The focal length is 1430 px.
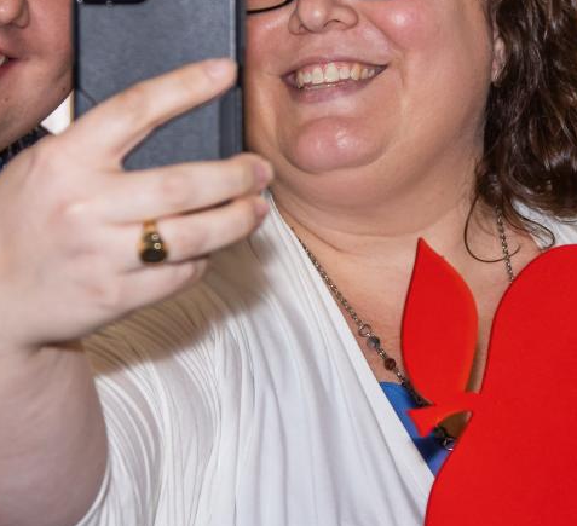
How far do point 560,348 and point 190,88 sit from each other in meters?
0.59

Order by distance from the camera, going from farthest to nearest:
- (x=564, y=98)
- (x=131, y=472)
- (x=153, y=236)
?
(x=564, y=98) > (x=131, y=472) > (x=153, y=236)

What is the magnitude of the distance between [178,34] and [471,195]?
0.82 meters

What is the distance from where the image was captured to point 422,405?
4.72 ft

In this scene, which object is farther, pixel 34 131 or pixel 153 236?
pixel 34 131

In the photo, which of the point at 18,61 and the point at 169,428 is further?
the point at 18,61

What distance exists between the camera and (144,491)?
1069 millimetres

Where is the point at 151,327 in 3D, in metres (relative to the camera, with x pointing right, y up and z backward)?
(-0.12, -0.05, -1.21)

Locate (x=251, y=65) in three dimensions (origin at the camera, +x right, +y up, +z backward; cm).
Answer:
(-4, 21, -151)

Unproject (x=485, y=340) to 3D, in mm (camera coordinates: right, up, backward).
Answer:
(204, -80, -1499)

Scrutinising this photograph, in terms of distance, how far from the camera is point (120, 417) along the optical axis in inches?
42.0

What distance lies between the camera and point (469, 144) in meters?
1.63

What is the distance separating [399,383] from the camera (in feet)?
4.79

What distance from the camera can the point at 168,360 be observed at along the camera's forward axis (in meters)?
1.20

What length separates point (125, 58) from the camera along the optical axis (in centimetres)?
87

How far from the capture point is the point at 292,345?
1.35m

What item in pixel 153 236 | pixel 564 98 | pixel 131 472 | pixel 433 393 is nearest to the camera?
pixel 153 236

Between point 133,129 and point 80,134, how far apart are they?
3 cm

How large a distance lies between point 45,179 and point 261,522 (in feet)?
1.77

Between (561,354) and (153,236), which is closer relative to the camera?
(153,236)

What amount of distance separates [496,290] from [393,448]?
33 centimetres

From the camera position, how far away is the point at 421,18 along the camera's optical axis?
1486 millimetres

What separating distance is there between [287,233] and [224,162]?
0.65 metres
